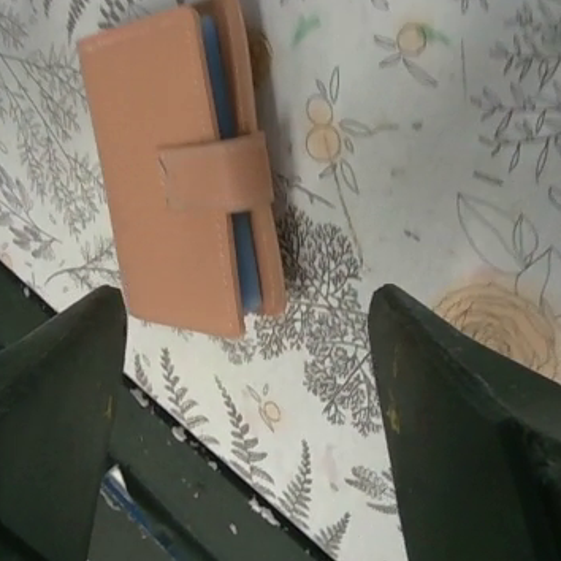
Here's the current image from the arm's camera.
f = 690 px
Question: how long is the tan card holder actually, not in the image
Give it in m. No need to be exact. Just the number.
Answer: 0.10

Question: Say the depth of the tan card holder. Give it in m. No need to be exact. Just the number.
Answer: 0.22

